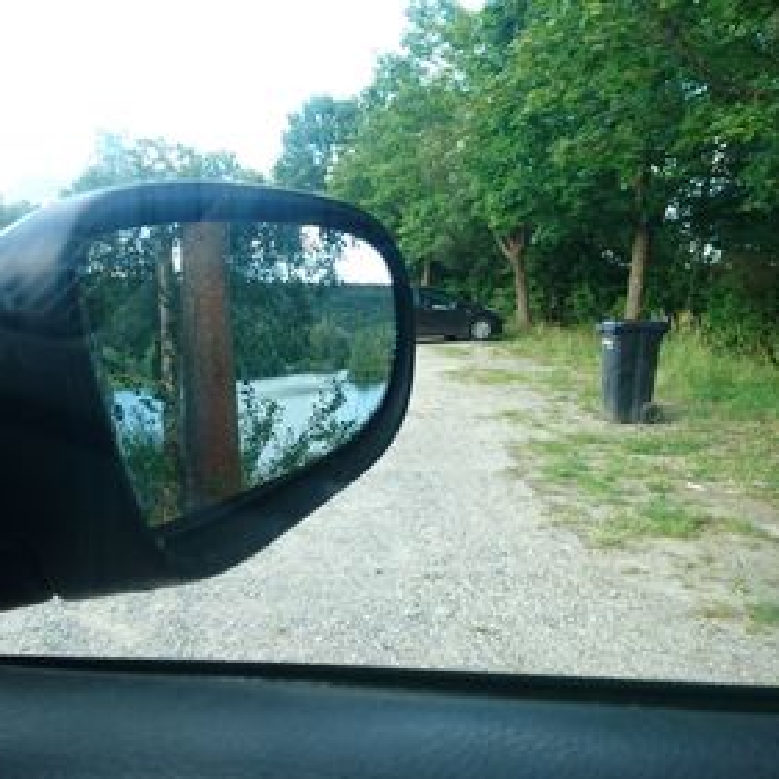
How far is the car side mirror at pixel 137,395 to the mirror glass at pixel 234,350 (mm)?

Roughly 67mm.

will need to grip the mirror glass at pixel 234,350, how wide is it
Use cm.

Roughly 15.2cm.

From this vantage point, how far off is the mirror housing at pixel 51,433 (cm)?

Roughly 44.9cm.

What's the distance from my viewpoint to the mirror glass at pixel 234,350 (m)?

Roughly 0.558m.

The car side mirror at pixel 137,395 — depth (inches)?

Roughly 20.1in.

